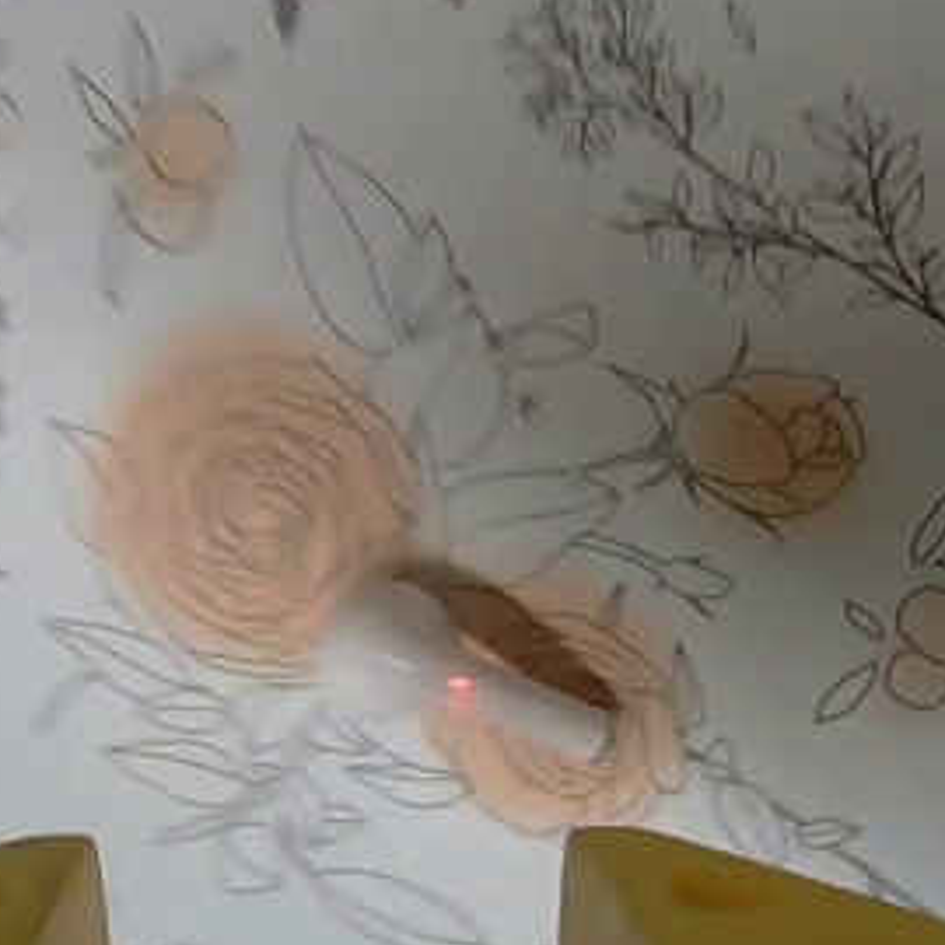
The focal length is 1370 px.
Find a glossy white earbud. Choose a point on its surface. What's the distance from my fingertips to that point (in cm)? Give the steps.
Where the fingertips would meet: pixel (335, 894), depth: about 9.3 cm
Glossy white earbud: pixel (390, 656), depth: about 15.8 cm
Forward = object depth - fingertip depth = 15.8 - 9.3 = 6.5 cm
Right of the fingertips: about 0.7 cm
Down from the fingertips: about -0.3 cm
Straight-line distance = sqrt(forward^2 + right^2 + down^2) = sqrt(6.5^2 + 0.7^2 + (-0.3)^2) = 6.5 cm
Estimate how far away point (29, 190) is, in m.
0.165
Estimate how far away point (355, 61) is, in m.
0.153
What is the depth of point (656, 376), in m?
0.148
